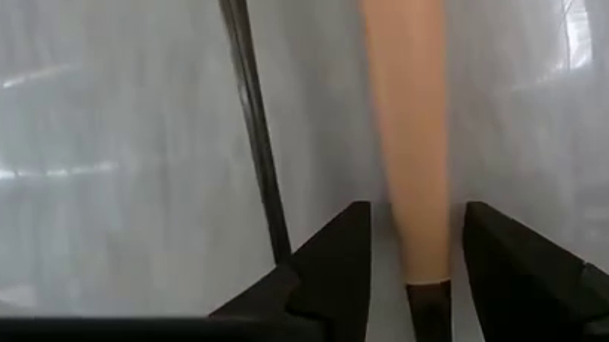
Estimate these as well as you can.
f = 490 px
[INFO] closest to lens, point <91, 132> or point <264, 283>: Point <264, 283>.
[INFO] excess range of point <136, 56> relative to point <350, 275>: 0.047 meters.
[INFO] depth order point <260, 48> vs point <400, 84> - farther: Point <260, 48>.
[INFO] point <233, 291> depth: 0.123 meters.
